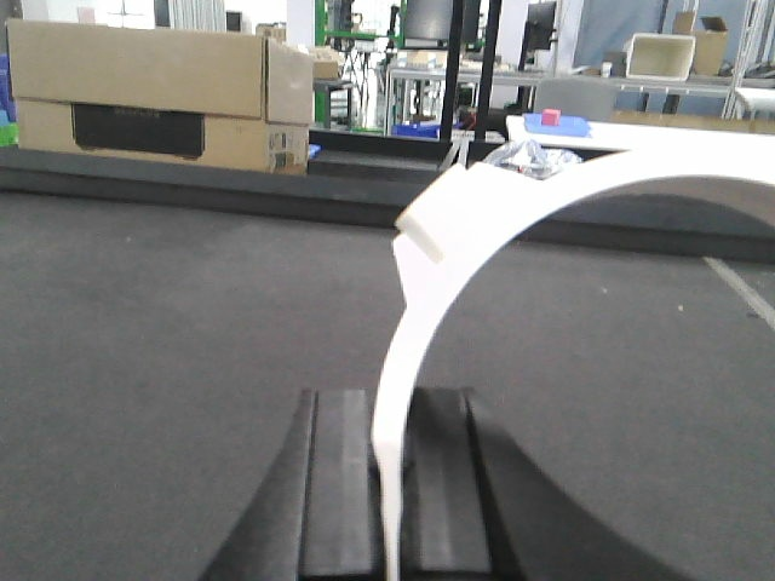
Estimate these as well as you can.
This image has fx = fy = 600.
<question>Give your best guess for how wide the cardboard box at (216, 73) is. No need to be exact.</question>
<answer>13 centimetres</answer>
